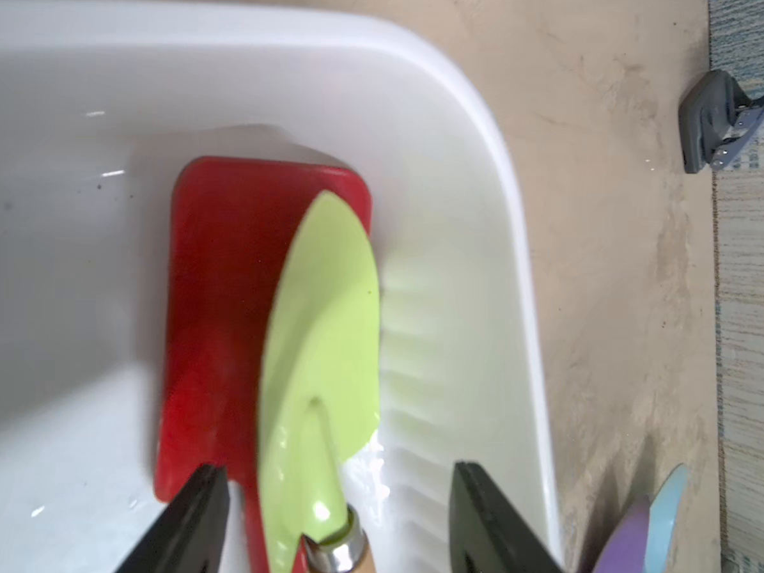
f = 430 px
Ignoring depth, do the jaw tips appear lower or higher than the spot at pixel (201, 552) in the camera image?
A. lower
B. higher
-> B
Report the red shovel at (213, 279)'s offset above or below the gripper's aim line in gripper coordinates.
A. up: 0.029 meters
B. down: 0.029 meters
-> A
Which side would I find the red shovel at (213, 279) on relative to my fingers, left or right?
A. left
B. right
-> A
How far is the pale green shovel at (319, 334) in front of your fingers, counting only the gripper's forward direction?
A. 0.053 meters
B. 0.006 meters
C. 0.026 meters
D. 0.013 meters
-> C
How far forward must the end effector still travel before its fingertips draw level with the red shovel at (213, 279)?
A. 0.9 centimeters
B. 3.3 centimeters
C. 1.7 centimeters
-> B
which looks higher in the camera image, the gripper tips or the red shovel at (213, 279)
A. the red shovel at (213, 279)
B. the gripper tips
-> A
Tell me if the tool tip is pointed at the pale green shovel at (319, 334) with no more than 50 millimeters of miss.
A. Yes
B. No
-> A
